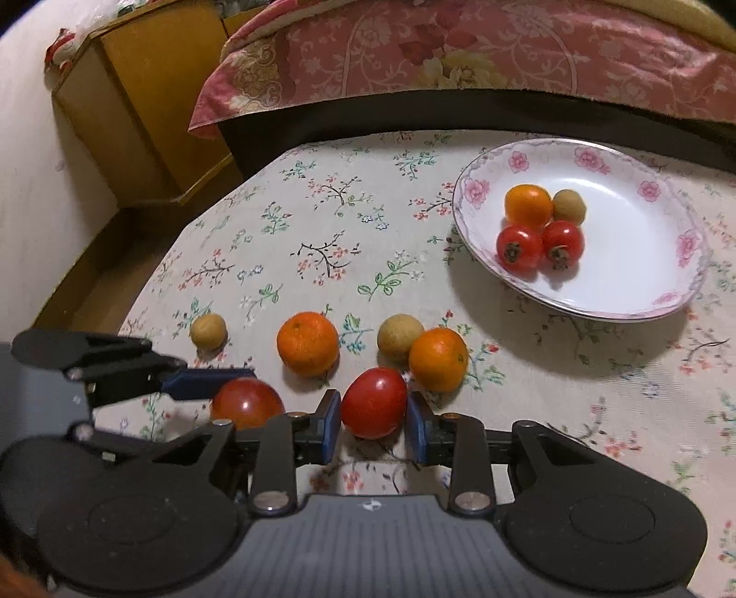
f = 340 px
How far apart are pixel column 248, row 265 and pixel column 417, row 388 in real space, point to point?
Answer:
7.0 inches
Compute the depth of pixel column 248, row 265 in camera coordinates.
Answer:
10.7 inches
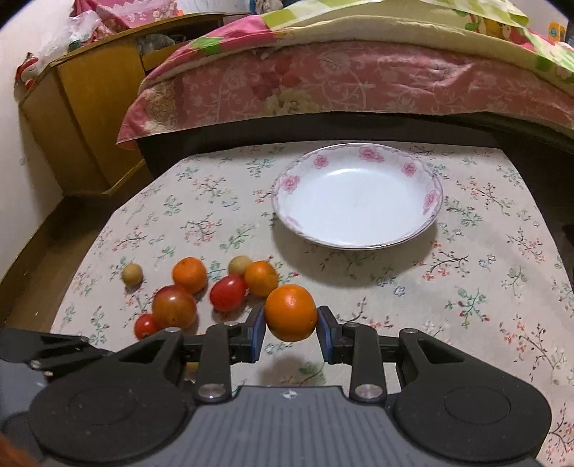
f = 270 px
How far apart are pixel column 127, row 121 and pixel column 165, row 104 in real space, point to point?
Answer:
4.0 inches
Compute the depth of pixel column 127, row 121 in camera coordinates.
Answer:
17.1 inches
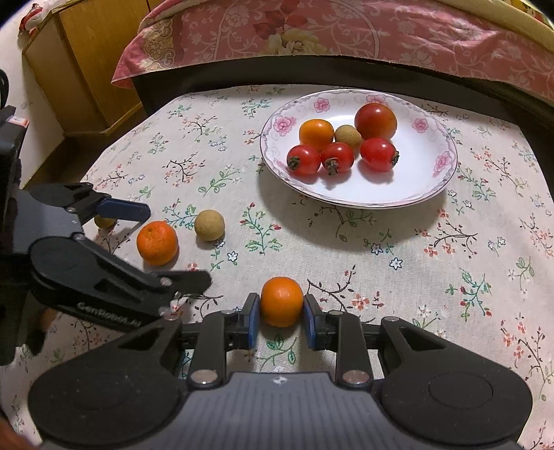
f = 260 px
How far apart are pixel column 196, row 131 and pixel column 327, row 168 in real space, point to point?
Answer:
7.8 inches
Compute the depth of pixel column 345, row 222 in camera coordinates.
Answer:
7.8 inches
